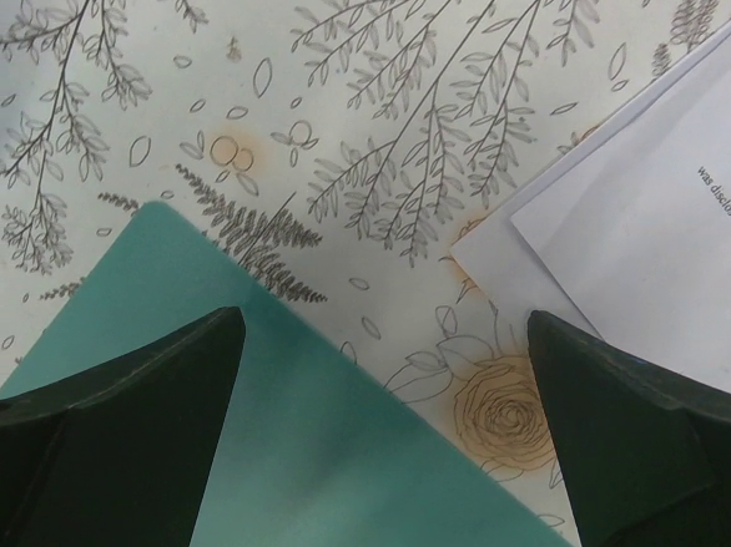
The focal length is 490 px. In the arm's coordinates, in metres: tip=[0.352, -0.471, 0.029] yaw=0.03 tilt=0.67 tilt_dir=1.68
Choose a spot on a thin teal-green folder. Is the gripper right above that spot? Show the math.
Thin teal-green folder: at (327, 469)
Where the gripper would land: (385, 315)
Offset right in the image ≈ -0.020 m
Offset up in the image ≈ -0.058 m
Image right, in the arm's axes = (cos(yaw), sin(yaw)) = (cos(0.03), sin(0.03)) = (1.000, 0.030)
Image up, in the arm's axes = (-sin(yaw), cos(yaw)) = (-0.030, 1.000)
Move = offset right × image right + offset up × image up = -0.020 × (1.000, 0.030) + (-0.058) × (-0.030, 1.000) = (-0.018, -0.059) m
New position = tip + move = (0.352, -0.471) + (-0.018, -0.059) = (0.334, -0.530) m
Length of the move = √((-0.018)² + (-0.059)²) = 0.062 m
Lined up (within 0.02 m)? 0.062 ≥ 0.02, so no
